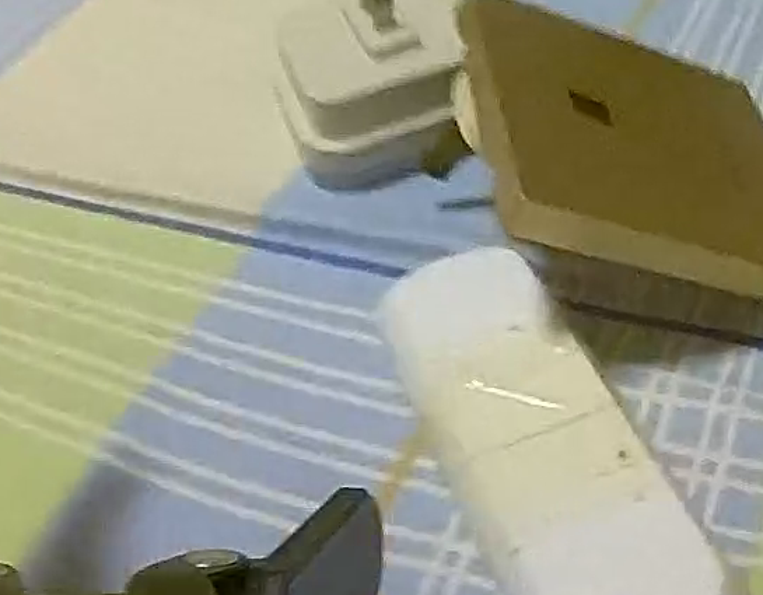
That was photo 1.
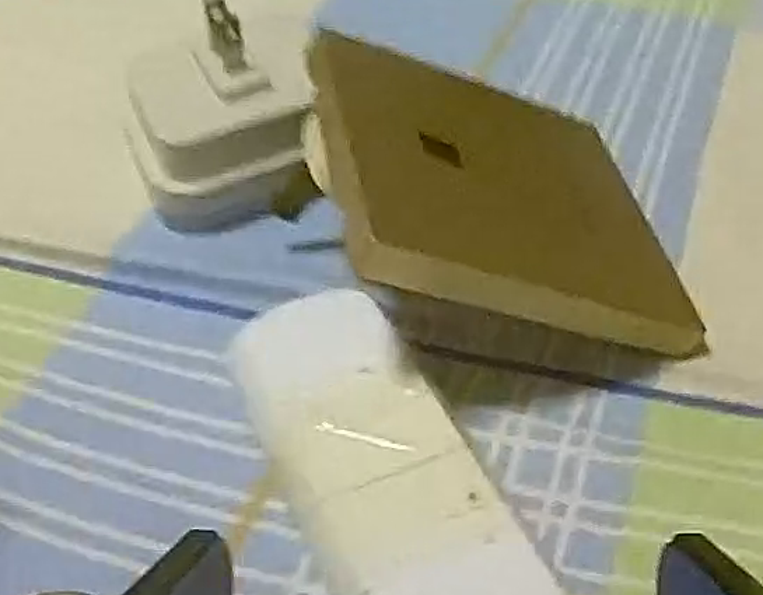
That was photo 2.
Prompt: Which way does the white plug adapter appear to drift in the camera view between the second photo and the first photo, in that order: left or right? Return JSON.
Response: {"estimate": "right"}

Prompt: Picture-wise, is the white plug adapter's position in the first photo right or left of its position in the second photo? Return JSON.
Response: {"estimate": "right"}

